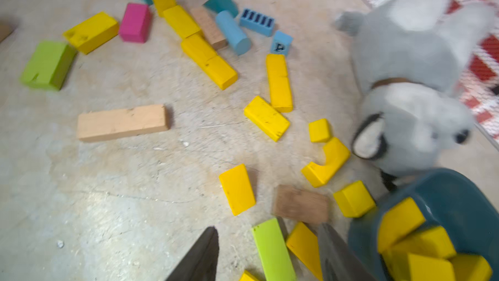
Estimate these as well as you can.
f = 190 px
To slide the yellow block at <91, 33> away from the centre of the photo, which side of it should you push on, right or left?
Right.
Suppose the planner flips the frame vertically. Which side, left or right, holds the yellow block at <91, 33>?
Left.
